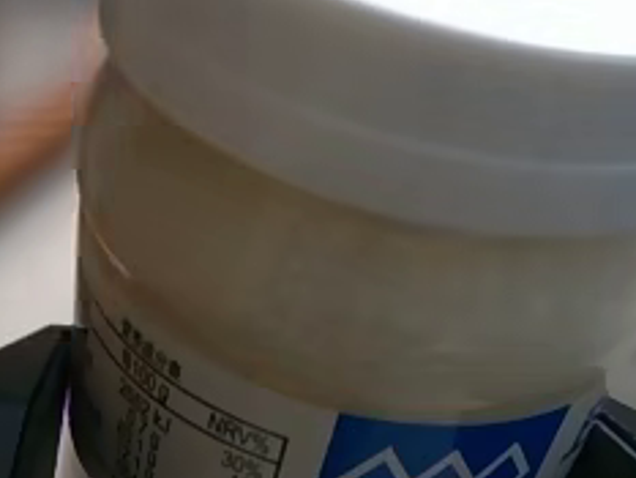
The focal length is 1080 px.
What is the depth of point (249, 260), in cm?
7.7
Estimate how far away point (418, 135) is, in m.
0.067
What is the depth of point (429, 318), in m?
0.076
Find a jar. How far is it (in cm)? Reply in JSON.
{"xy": [438, 55], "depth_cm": 6.4}
